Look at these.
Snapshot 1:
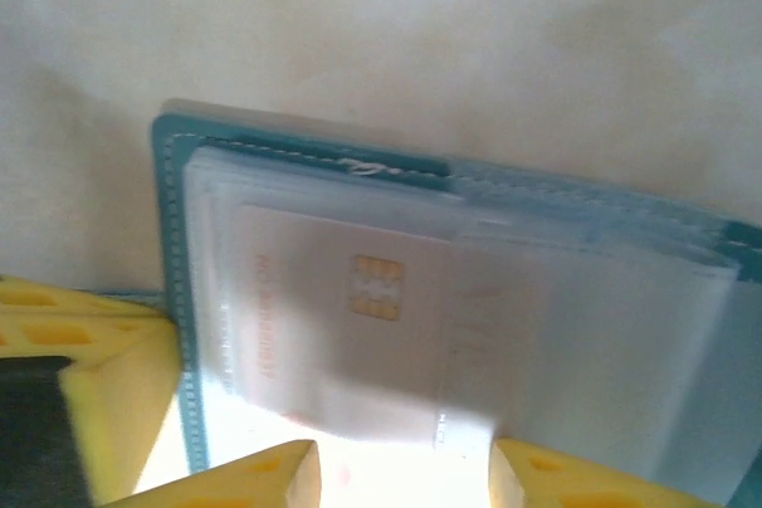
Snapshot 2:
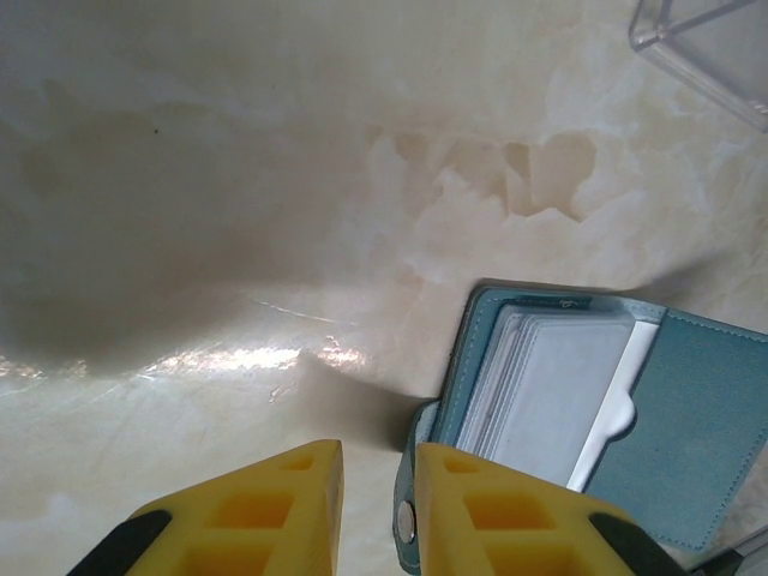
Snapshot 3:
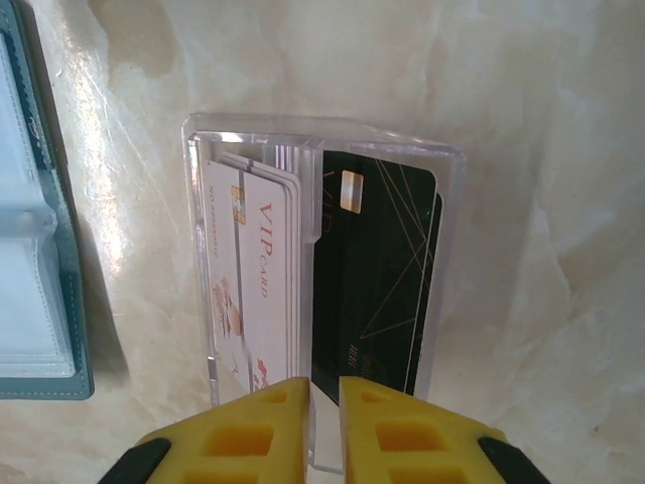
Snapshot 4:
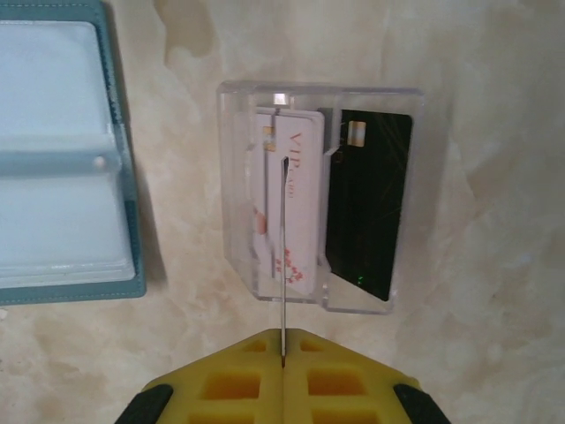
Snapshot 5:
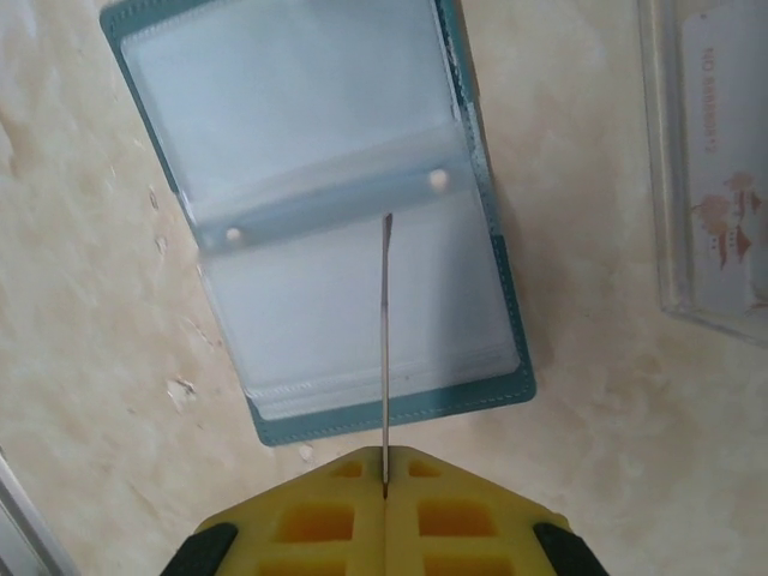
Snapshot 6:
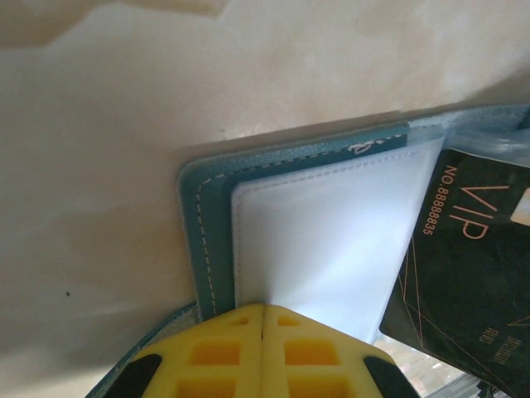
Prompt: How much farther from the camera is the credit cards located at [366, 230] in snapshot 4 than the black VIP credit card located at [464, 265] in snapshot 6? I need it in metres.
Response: 0.060m

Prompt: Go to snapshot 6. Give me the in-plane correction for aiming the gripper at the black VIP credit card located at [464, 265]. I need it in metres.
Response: 0.061m right and 0.011m up

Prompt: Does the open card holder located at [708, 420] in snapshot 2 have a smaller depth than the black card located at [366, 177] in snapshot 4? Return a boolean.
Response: false

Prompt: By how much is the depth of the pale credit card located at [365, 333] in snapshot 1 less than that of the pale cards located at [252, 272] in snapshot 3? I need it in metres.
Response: 0.038m

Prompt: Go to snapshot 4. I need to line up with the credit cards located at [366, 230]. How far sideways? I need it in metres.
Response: 0.038m right

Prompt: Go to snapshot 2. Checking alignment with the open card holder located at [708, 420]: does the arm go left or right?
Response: right

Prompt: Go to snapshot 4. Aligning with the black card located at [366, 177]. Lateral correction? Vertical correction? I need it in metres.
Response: 0.037m right and 0.021m up

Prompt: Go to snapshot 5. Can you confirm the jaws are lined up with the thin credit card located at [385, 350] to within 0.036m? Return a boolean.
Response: true

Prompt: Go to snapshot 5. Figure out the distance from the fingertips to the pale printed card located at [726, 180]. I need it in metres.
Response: 0.136m

